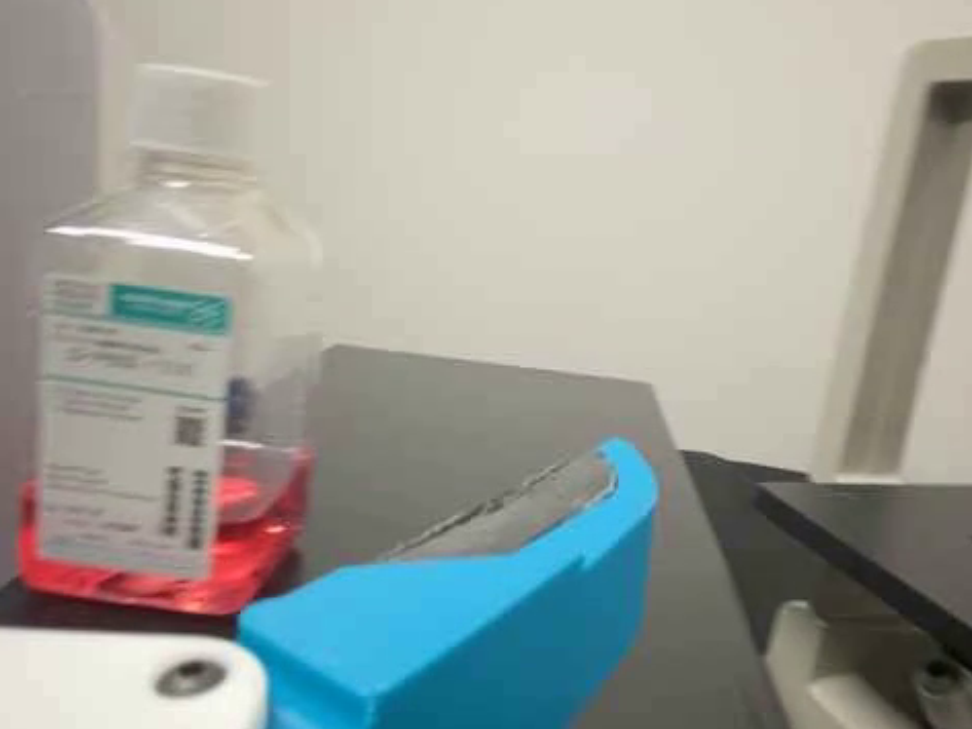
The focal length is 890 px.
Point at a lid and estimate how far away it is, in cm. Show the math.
Location: (194, 109)
Edge pixels: (191, 152), (202, 70)
Size in pixels = √((202 − 191)² + (152 − 70)²) = 83 px
Actual size ≈ 2.4 cm
Depth = focal length × actual size ÷ size in pixels = 890 × 2.4 ÷ 83 = 25.7 cm
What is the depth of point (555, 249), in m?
1.053
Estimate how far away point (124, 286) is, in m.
0.264
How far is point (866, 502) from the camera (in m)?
0.400
